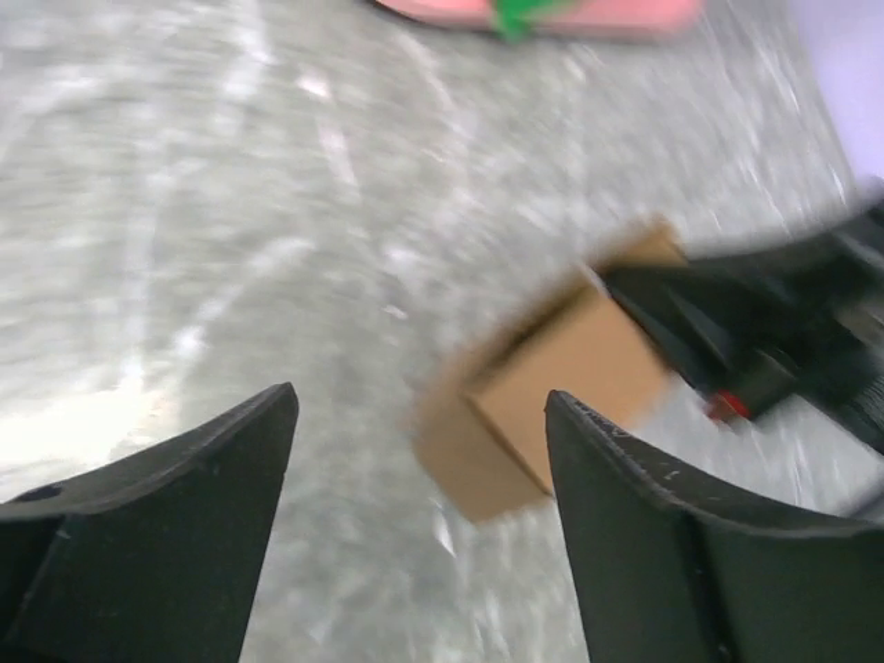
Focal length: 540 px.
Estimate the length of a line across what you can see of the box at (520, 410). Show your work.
Physical size ≈ 14.5 cm
Edges: (437, 482), (629, 319)
Size in the image = √((629 − 437)² + (482 − 319)²) = 252 px
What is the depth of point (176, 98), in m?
0.319
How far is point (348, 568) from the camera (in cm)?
29.9
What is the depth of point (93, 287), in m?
0.279
